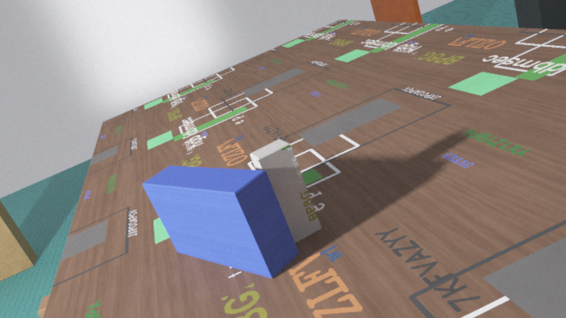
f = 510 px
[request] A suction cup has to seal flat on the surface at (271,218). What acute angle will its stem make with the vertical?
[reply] 90°.
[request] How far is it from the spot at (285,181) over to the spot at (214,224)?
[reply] 5 cm.
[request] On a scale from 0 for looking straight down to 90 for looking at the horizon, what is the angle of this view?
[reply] 70°.
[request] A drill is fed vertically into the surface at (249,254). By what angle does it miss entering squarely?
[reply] 90°.
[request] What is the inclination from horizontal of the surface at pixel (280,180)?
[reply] 90°.
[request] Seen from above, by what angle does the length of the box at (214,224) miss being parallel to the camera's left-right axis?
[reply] 42°.
